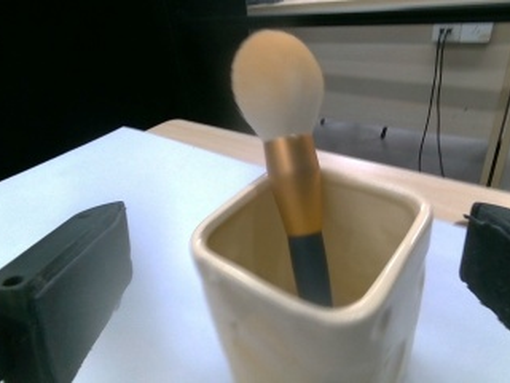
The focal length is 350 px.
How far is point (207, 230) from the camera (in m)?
0.149
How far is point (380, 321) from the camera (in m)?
0.111
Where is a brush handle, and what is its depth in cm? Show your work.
Location: (305, 244)
Endpoints: (293, 273), (327, 268)
Apparent size = √((327 - 293)² + (273 - 268)²) = 34 px
Actual size ≈ 1.6 cm
Depth = focal length · actual size / apparent size = 350 · 1.6 / 34 = 16.5 cm
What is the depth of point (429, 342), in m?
0.205
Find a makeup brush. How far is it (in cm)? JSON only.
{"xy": [278, 77], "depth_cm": 14.9}
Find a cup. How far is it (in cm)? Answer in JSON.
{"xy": [294, 340], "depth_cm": 11.7}
